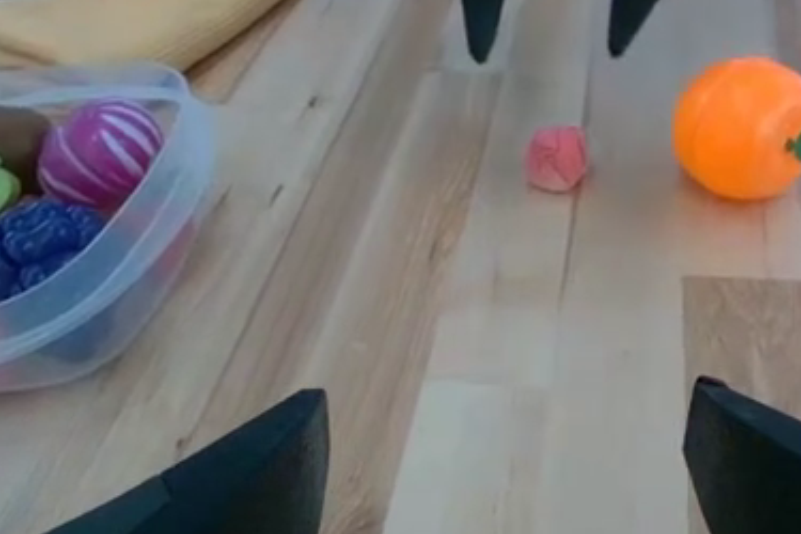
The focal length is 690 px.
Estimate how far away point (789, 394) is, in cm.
22.7
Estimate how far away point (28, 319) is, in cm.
23.0
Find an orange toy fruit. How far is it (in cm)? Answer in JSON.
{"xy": [746, 118], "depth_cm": 25.8}
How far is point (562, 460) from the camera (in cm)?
22.2
